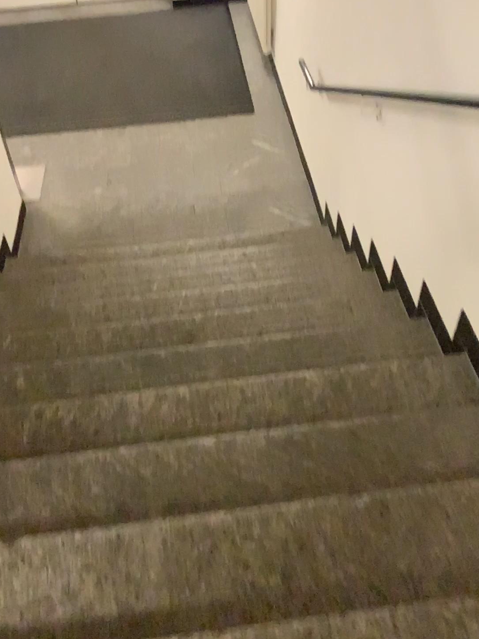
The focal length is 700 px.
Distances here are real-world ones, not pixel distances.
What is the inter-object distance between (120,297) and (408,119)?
1502 mm

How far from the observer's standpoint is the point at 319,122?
12.9ft

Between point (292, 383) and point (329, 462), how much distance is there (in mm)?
458

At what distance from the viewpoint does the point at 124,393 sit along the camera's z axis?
224 centimetres

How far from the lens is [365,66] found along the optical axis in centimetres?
294

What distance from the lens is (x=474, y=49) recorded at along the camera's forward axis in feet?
6.17

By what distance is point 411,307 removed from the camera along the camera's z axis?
278 centimetres

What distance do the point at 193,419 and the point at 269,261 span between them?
1.69m

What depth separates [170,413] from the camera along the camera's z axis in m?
2.07

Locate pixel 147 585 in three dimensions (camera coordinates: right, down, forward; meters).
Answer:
(-0.19, 0.53, 1.44)

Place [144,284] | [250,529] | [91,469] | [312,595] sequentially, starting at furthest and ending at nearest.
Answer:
[144,284] > [91,469] > [250,529] > [312,595]

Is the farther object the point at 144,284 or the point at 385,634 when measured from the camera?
the point at 144,284

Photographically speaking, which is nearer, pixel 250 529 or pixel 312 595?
pixel 312 595

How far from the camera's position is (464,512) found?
1.55m

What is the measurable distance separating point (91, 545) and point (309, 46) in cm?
326

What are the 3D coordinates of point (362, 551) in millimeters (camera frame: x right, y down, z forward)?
(257, 486, 1495)

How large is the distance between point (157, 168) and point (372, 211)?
2231mm

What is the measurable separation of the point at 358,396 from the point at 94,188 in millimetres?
3143

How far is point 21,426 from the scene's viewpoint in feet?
6.91

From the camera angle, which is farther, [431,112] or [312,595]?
[431,112]

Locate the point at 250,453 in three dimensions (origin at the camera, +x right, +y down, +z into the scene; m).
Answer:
(0.03, 0.33, 1.77)

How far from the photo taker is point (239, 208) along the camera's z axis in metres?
4.44

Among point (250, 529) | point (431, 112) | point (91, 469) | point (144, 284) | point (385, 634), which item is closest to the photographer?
point (385, 634)
